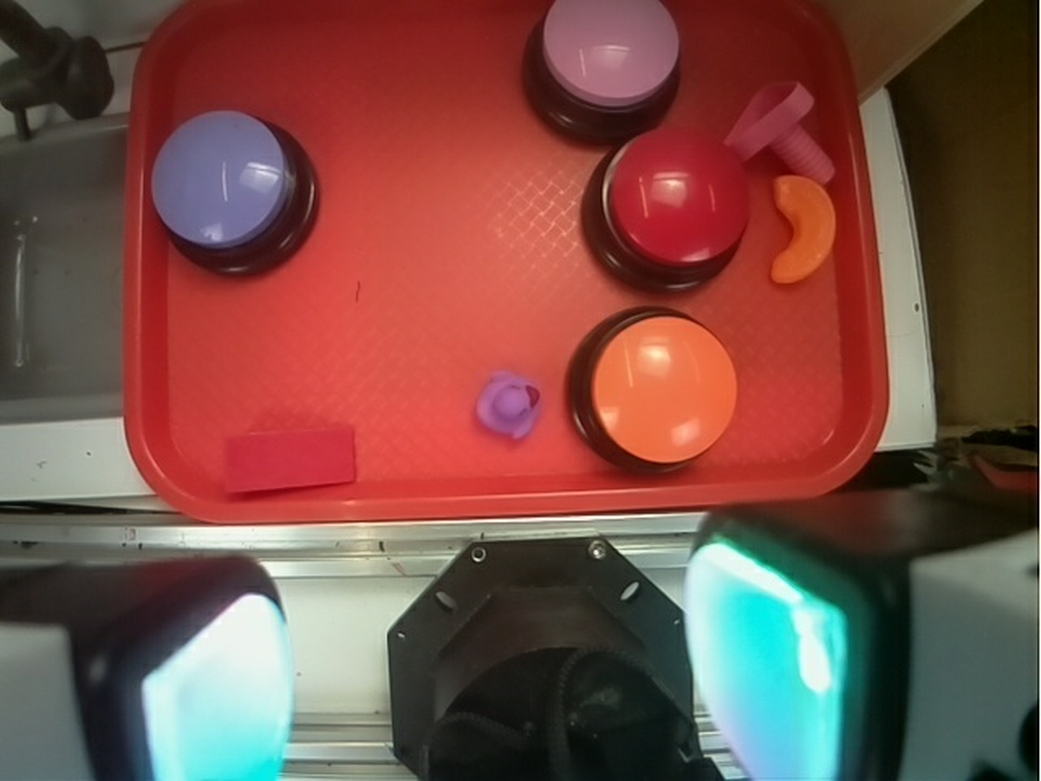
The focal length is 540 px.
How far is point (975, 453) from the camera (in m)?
0.29
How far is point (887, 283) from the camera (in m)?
0.31
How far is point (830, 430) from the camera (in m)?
0.30
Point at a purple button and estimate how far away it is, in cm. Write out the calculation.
Pixel: (612, 49)
Edge pixels: (545, 53), (677, 53)
Apparent size = 677 − 545 = 132 px
True size ≈ 7.0 cm
Distance from the camera = focal length × true size / apparent size = 540 × 7.0 / 132 = 28.6 cm
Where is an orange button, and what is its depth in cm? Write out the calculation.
Pixel: (662, 375)
Edge pixels: (664, 316), (664, 462)
Apparent size = 462 − 316 = 146 px
True size ≈ 7.1 cm
Distance from the camera = focal length × true size / apparent size = 540 × 7.1 / 146 = 26.3 cm
